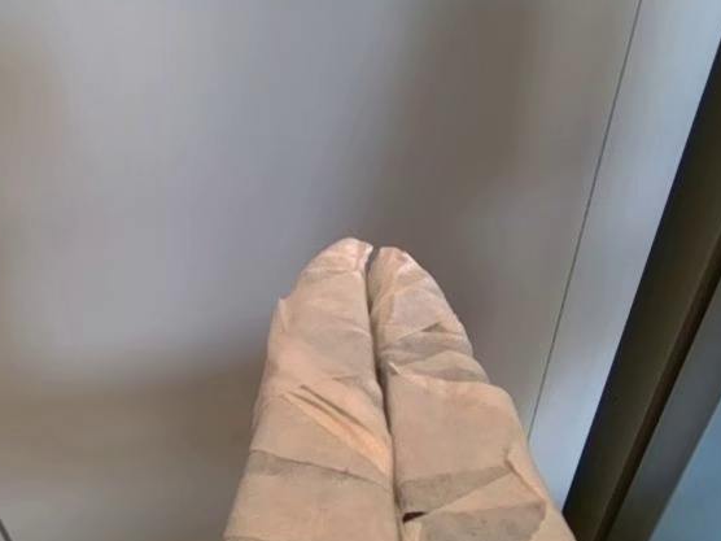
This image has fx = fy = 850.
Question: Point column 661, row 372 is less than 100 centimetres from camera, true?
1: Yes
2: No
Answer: 1

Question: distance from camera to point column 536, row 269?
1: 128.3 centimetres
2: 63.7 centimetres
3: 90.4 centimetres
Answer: 2

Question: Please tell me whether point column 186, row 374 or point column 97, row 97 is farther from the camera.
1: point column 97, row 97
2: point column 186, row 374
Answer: 2

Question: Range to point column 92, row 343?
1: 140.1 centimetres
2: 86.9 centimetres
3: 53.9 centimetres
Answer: 3

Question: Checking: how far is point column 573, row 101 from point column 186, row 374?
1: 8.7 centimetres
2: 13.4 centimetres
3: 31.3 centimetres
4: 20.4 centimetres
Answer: 3

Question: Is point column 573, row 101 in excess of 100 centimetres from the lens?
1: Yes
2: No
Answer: 2

